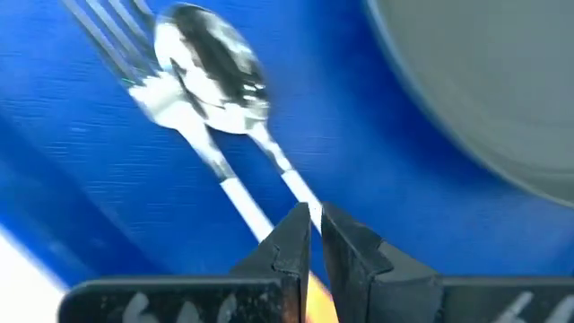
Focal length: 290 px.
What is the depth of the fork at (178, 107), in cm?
12.1
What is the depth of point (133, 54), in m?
0.116
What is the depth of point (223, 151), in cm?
12.4
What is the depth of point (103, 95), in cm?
11.6
